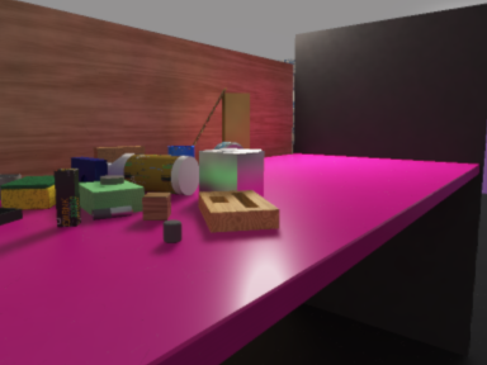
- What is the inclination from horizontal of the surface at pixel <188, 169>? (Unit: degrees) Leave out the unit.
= 89
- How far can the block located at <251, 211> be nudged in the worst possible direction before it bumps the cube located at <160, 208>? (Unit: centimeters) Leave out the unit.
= 4.2
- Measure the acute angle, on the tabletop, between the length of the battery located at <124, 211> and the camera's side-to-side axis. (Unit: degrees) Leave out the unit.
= 31
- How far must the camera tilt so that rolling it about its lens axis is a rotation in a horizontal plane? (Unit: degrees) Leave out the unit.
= 81
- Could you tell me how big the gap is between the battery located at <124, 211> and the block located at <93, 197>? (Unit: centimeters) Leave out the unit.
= 0.6
